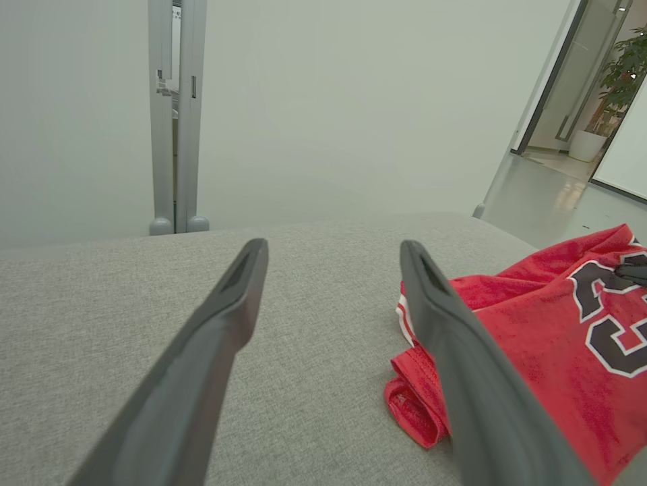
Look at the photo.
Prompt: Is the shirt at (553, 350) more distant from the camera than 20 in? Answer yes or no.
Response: no

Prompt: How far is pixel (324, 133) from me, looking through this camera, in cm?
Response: Maybe 72.3 cm.

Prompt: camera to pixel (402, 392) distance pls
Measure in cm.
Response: 23.2 cm, roughly.

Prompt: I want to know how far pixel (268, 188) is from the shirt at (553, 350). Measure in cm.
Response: I get 59.8 cm.

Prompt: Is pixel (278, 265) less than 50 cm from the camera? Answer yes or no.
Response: yes

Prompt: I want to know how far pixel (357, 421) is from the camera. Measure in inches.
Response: Maybe 8.2 in.

